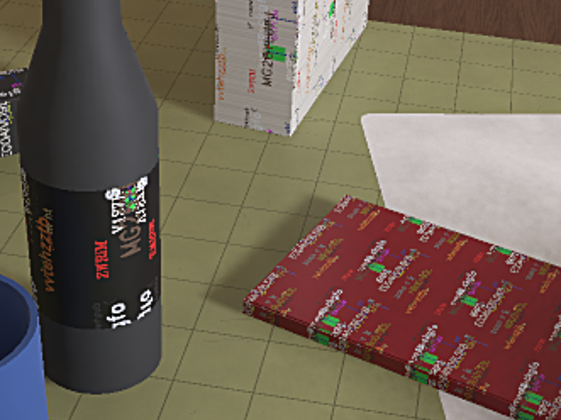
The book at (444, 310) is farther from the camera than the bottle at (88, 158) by 122 millimeters.
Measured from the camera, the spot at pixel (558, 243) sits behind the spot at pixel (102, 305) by 154 millimeters.
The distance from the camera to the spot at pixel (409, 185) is 719 millimeters.
